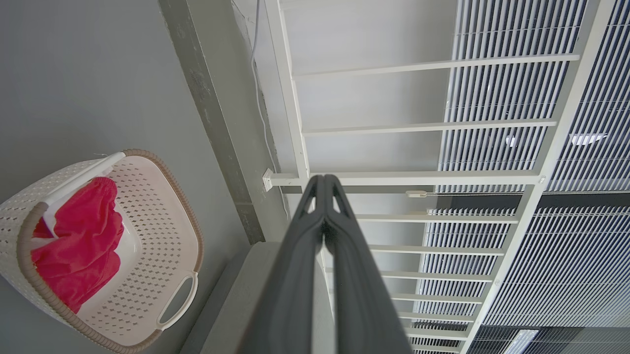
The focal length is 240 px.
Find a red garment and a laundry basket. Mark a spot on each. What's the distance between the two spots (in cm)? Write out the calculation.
Red garment: pixel (77, 261), depth ≈ 29.3 cm
Laundry basket: pixel (116, 320), depth ≈ 38.6 cm
Difference across the image ≈ 14.0 cm
Depth difference = 38.6 - 29.3 = 9.3 cm
Total distance = √(difference across the image² + depth difference²) = √(14.0² + 9.3²) = 16.8 cm
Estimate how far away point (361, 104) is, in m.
1.013
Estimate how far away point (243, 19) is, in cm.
84.4
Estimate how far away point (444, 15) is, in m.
0.801
